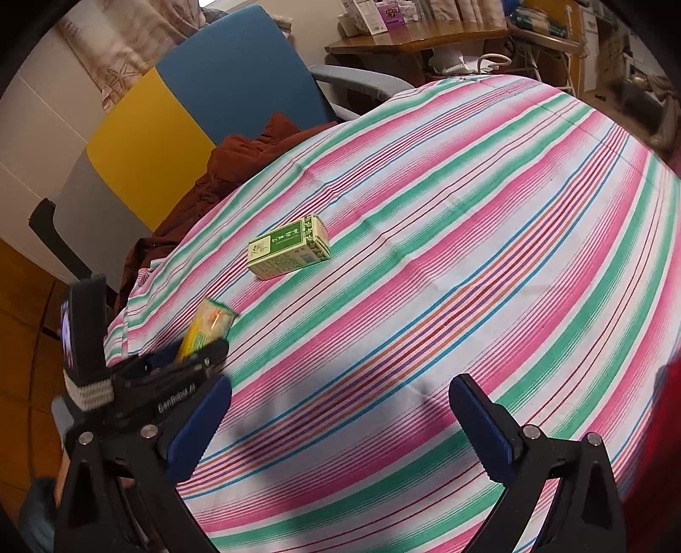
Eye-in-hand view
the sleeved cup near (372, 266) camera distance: Not visible
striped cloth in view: Yes
